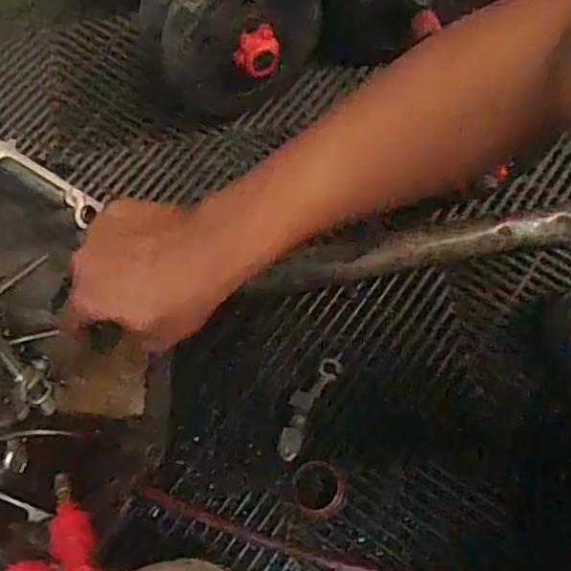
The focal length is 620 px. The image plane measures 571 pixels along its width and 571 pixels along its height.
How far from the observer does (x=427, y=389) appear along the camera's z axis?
602 millimetres

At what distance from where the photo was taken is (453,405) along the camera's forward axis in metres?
0.594

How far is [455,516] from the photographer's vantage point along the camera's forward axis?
0.552 meters

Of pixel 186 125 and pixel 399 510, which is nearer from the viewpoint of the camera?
pixel 399 510

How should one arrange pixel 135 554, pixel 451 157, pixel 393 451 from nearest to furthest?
pixel 451 157 < pixel 135 554 < pixel 393 451

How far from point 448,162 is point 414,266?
27.9cm

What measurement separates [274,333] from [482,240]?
0.753 feet

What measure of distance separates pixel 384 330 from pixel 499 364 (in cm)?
11.6

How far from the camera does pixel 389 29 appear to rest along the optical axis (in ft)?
2.245

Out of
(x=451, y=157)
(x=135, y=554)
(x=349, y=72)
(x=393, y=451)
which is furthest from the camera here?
(x=349, y=72)

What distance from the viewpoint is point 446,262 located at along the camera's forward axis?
63.3cm

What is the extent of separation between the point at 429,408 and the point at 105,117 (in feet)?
1.590

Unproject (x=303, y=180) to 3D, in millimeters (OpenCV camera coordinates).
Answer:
(10, -59, 354)

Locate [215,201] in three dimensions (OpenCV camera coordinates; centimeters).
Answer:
(-4.0, -4.8, 36.0)

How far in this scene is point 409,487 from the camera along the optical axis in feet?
1.854

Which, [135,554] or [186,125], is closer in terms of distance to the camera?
[135,554]

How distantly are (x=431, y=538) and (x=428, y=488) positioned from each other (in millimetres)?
43

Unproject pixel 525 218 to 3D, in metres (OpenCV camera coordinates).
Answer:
(0.239, -0.066, 0.620)

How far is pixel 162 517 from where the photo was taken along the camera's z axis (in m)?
0.537

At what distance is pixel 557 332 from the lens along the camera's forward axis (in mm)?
591

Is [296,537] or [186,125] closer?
[296,537]

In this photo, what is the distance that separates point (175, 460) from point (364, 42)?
0.482m

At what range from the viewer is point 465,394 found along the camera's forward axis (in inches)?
23.49
